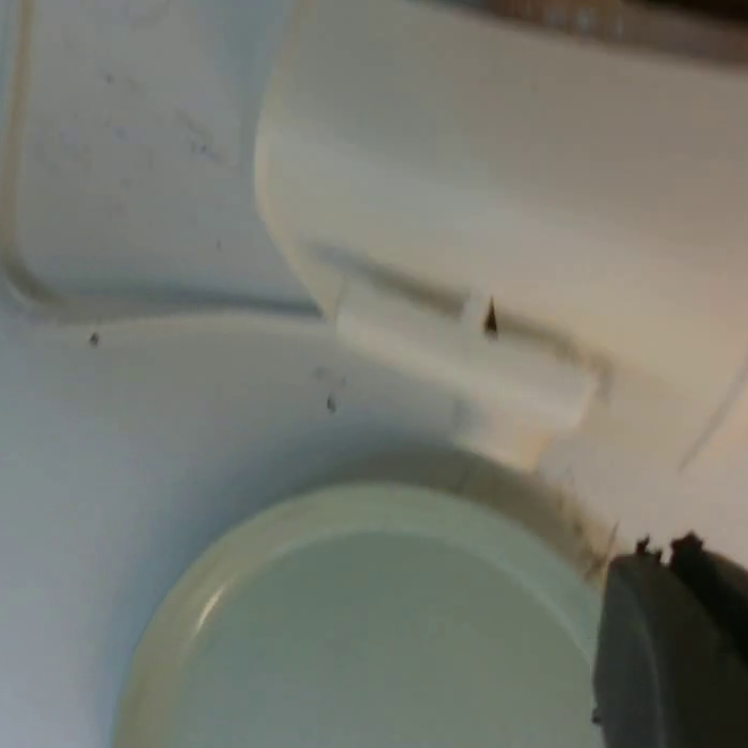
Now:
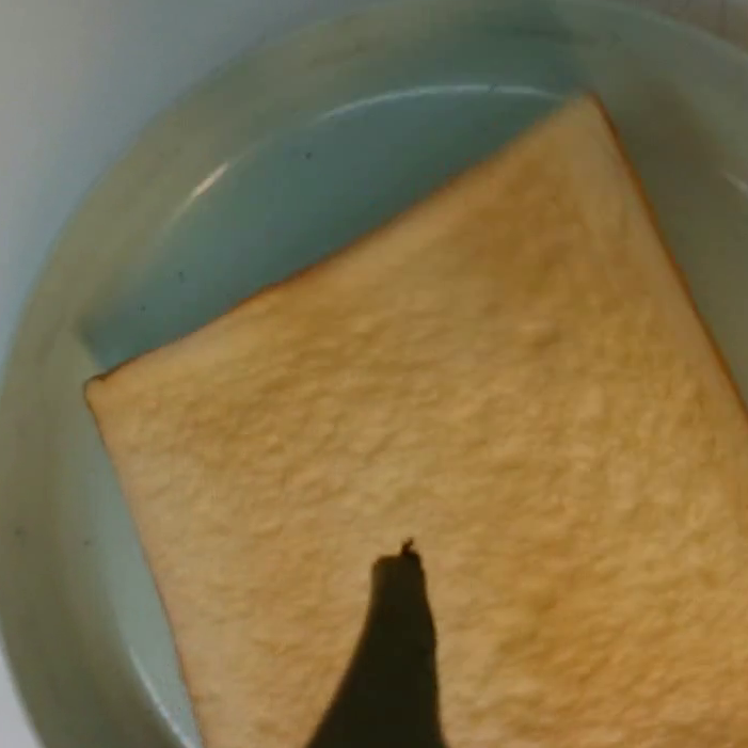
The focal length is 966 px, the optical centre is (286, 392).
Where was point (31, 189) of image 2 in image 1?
[103, 556]
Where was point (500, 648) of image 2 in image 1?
out of view
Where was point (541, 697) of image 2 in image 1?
out of view
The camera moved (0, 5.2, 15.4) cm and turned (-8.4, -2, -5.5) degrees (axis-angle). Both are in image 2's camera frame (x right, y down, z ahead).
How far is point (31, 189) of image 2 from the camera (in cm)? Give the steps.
In image 1: (103, 556)
Lens distortion: small
Without the rotation = (103, 556) rotated by (8.4, 2, 5.5) degrees = (132, 396)
Shift in y = 396 − 189 = 207 px
Pixels from centre = 396 − 392 = 4 px
Depth = (focal length × move down − pixels from centre × move ahead) / shift = (966 × 5.2 − 4 × 15.4) / 207 = (5023.2 − 61.6) / 207 = 4961.6 / 207 = 24.0 cm
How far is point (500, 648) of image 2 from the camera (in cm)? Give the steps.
In image 1: out of view, so can't triangulate
Depth by eye ≈ 17.3 cm
